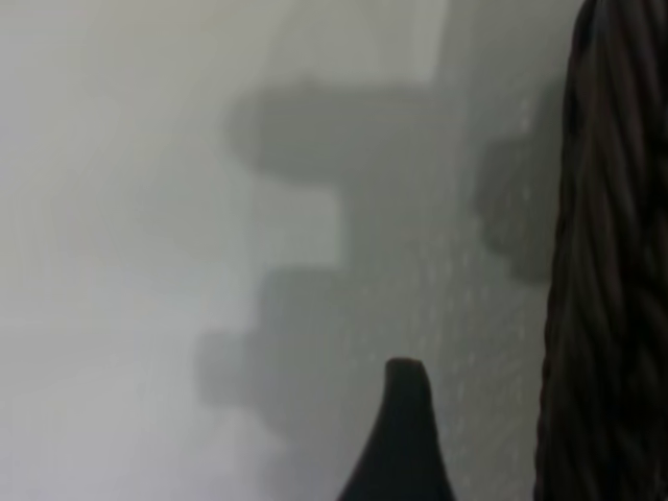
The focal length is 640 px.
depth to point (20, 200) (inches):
9
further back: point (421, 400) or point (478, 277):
point (478, 277)
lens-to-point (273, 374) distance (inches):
9
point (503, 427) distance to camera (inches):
9
